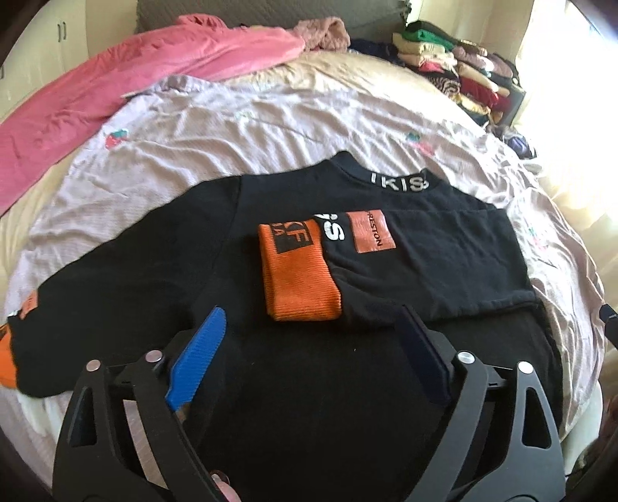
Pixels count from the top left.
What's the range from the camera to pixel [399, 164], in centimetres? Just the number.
32.6

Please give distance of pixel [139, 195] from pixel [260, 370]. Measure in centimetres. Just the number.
23.3

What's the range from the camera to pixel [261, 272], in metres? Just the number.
0.185

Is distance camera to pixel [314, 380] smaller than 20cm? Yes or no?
Yes.

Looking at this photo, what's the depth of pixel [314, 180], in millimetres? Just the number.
249

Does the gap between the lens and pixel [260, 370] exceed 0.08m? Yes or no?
Yes.

